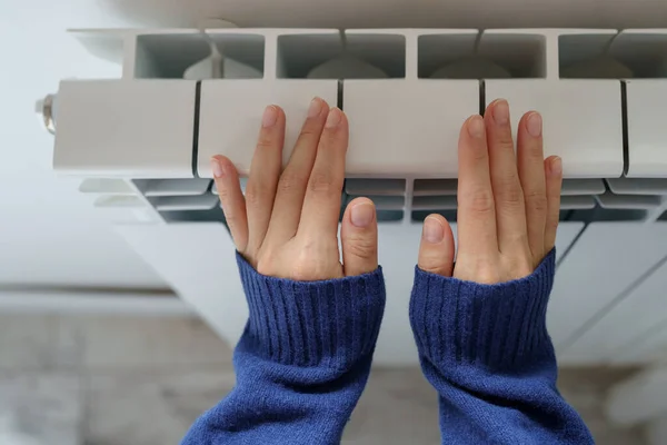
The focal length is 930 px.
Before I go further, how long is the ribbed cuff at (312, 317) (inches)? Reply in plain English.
Approximately 3.0 inches.
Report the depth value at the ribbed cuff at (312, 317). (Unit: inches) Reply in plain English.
About 21.5 inches from the camera.
